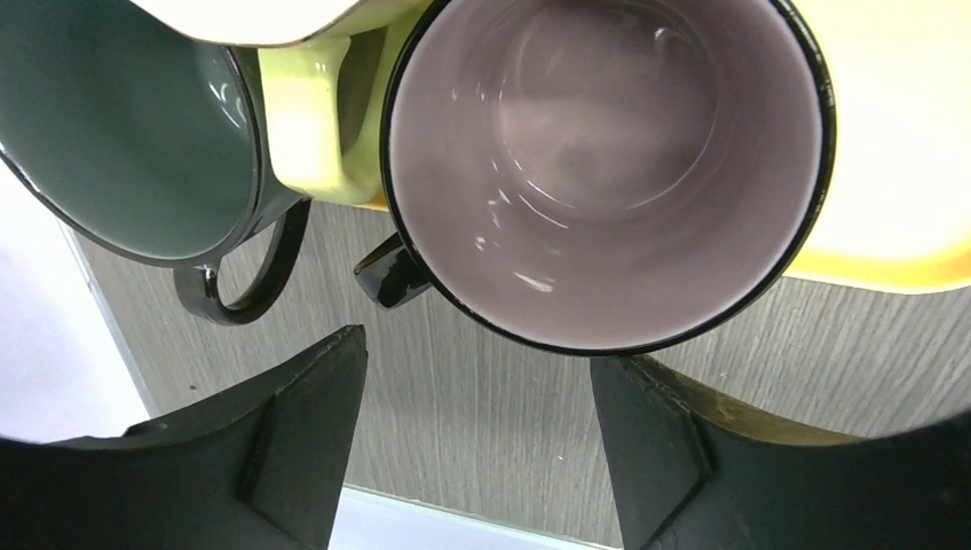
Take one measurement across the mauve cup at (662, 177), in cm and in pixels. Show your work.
True span: about 8.7 cm
Opposite edges: (384, 177), (829, 177)
Span in pixels = 829 - 384 = 445 px
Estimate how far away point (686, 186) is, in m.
0.162
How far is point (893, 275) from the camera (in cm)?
17.1
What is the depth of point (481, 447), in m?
0.284
